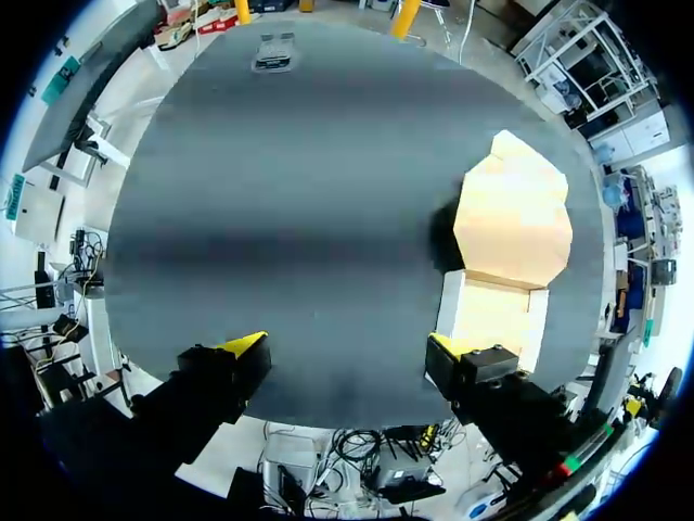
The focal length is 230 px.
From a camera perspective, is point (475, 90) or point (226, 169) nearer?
point (226, 169)

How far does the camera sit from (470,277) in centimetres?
26.7

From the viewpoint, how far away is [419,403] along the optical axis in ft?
0.844

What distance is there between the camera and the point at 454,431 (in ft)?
3.449

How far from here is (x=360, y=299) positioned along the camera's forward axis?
0.257 m

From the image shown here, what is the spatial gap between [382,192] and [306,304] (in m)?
0.159

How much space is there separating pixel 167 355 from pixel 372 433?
40.65 inches

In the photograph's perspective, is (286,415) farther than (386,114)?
No

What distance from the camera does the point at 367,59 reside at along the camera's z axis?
29.1 centimetres

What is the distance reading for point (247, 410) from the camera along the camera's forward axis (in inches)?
8.88

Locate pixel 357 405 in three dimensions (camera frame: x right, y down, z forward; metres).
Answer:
(0.011, 0.191, 0.246)

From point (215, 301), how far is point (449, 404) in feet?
1.143

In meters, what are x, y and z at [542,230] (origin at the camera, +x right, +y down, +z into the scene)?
(0.269, -0.034, 0.232)

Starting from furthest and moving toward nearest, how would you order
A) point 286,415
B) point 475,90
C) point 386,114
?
point 475,90
point 386,114
point 286,415

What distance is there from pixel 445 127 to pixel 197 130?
1.224 feet

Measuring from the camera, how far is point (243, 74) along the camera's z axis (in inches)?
10.12

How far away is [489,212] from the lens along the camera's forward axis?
21.7 centimetres

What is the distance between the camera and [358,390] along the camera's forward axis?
0.813 ft

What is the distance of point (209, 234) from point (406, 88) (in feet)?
1.192

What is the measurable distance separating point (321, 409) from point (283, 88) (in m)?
0.447

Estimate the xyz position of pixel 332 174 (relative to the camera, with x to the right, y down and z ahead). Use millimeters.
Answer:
(-20, -97, 264)

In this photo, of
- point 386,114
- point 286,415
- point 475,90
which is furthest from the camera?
point 475,90

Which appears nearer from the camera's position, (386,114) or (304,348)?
(304,348)
